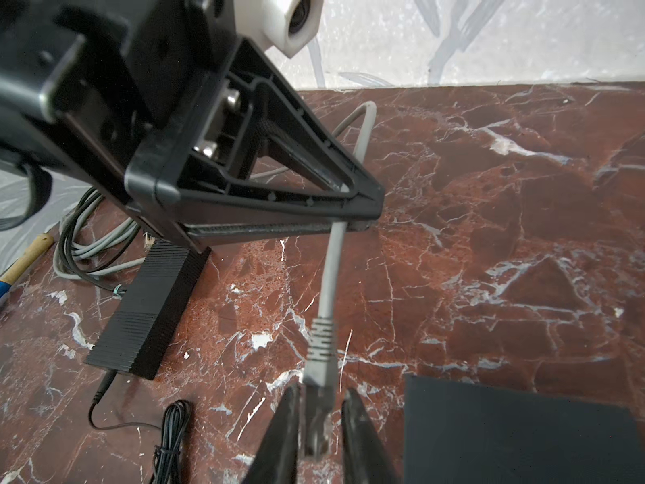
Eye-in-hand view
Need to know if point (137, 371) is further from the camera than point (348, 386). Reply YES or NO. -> YES
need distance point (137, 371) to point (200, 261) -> About 11.5 cm, straight-line.
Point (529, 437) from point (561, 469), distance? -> The distance is about 1.4 cm.
